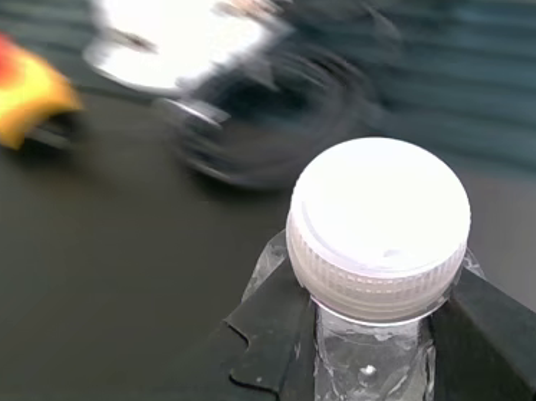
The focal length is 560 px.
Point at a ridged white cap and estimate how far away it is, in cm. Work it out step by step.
Pixel: (378, 220)
Edge pixels: (360, 320), (394, 139)
Span in the image = sqrt((394 - 360)^2 + (320 - 139)^2) = 184 px
True span ≈ 3.0 cm
Depth = focal length * true span / span in the image = 560 * 3.0 / 184 = 9.1 cm
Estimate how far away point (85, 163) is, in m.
0.482
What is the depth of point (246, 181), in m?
0.406
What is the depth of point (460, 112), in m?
0.447
